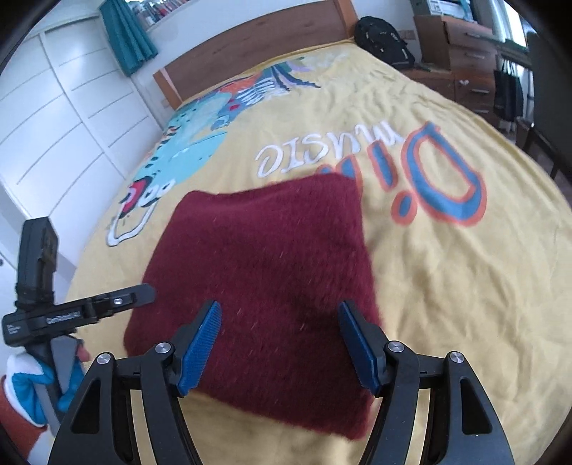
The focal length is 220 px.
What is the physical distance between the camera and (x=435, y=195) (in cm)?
20.7

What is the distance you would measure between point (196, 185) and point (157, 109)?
173.9 centimetres

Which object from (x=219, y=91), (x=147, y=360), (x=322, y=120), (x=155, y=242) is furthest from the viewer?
(x=219, y=91)

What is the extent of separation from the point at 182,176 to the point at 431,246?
0.549m

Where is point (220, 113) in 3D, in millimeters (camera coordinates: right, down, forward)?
(-277, -589, 846)

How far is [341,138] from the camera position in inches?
14.06

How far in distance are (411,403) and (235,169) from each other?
1.418ft

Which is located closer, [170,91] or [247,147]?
[247,147]

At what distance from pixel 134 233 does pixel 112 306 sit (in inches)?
15.04

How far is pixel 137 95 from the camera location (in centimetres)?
127.5

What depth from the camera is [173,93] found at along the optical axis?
4.262 ft

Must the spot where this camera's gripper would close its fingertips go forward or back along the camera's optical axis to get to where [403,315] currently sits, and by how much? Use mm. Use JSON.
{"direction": "forward", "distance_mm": 25}

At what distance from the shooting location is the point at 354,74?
68.7 centimetres

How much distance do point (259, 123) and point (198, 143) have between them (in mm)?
244

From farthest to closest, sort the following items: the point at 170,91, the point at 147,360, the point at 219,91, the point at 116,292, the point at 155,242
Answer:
1. the point at 170,91
2. the point at 219,91
3. the point at 155,242
4. the point at 116,292
5. the point at 147,360

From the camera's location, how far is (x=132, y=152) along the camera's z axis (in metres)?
1.282

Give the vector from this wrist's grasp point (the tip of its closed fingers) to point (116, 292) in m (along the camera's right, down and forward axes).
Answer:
(-0.133, 0.002, 0.007)

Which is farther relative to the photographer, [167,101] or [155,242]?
[167,101]

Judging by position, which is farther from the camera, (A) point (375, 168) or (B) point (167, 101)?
(B) point (167, 101)

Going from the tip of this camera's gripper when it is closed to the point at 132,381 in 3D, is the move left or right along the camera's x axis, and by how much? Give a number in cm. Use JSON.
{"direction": "left", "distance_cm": 5.7}

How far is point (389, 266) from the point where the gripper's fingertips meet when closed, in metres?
0.114

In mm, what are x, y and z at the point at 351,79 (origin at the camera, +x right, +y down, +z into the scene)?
(269, -636, 643)

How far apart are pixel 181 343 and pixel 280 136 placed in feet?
1.487

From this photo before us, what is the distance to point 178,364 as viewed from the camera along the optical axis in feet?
0.211

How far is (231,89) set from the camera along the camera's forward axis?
1.006m

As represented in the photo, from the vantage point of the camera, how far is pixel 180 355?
6.8 centimetres

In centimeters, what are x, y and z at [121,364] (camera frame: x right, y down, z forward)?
(-6.3, 4.7, 6.0)
